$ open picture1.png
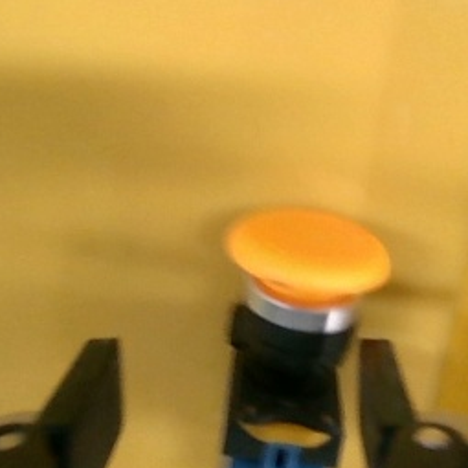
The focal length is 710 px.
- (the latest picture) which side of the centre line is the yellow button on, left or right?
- right
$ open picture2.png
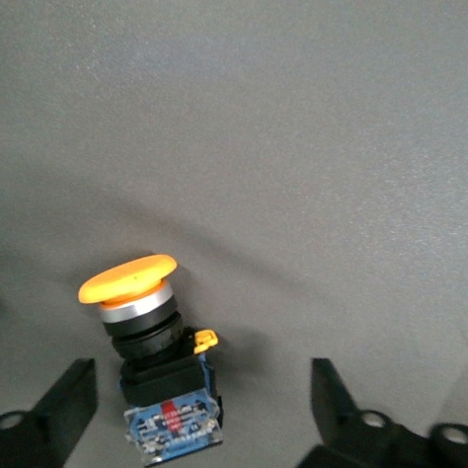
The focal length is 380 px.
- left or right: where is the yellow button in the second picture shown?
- left
